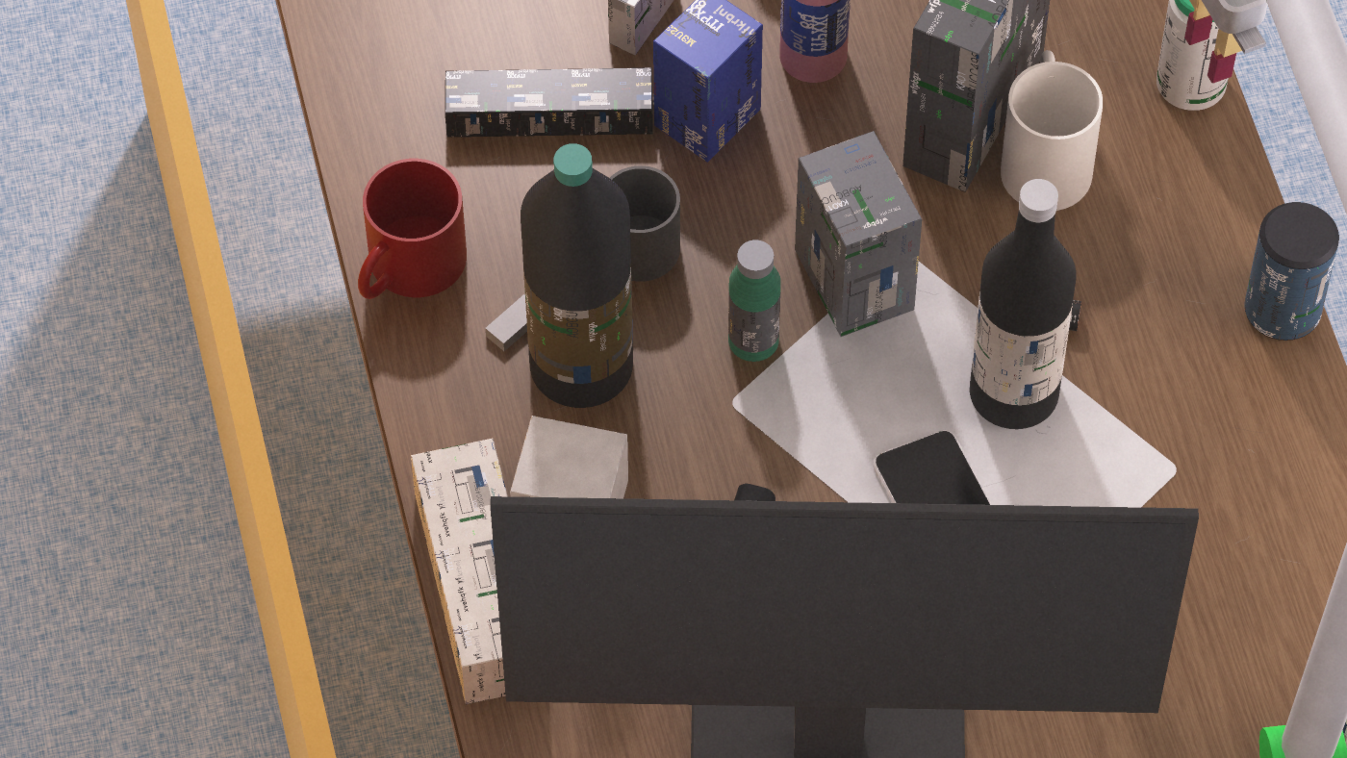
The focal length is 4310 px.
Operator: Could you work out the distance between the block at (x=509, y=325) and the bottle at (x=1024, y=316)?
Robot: About 1.5 feet.
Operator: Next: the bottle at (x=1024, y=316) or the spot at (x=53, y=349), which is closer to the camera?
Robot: The bottle at (x=1024, y=316).
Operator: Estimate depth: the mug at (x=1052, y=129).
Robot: About 12.3 feet.
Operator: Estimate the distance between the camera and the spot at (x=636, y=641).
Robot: About 10.7 feet.
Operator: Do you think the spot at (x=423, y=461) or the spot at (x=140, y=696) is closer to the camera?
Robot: The spot at (x=423, y=461).
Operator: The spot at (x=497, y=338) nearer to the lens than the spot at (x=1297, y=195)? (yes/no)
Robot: Yes.
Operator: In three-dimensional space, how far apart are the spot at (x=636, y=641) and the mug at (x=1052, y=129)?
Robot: About 2.4 feet.
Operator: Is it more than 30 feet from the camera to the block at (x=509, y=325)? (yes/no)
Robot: No.
